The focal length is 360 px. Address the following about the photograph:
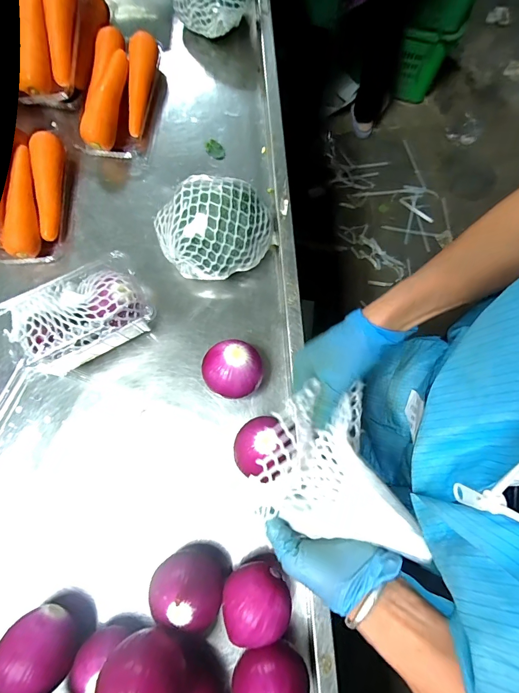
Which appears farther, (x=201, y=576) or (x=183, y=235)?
(x=183, y=235)

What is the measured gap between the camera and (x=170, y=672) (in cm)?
33.1

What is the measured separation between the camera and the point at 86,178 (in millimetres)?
566

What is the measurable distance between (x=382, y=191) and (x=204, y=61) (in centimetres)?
101.0

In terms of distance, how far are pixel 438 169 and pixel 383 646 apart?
5.453 ft

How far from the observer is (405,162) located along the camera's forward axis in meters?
1.463

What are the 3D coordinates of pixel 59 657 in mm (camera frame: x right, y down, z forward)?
(-206, 318, 370)

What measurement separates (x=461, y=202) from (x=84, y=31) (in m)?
1.397

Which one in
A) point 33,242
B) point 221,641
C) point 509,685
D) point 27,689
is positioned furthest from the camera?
point 33,242

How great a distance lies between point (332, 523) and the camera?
314 millimetres

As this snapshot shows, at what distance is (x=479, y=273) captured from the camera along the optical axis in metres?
0.314

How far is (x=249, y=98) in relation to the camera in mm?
581

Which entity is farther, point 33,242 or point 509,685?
point 33,242

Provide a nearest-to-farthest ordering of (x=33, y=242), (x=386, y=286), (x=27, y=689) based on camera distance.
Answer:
1. (x=27, y=689)
2. (x=33, y=242)
3. (x=386, y=286)

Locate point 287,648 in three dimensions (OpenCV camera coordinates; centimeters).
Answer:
(3.0, 32.0, 38.2)

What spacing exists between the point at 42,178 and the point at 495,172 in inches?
65.32

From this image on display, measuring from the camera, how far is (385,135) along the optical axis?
4.775 feet

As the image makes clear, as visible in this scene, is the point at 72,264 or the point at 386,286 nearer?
the point at 72,264

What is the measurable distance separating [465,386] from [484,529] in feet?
0.278

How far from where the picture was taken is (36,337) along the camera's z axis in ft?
1.361

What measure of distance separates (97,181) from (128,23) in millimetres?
386

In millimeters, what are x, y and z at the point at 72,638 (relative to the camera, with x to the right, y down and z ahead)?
(-199, 311, 384)

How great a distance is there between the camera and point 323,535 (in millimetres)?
312
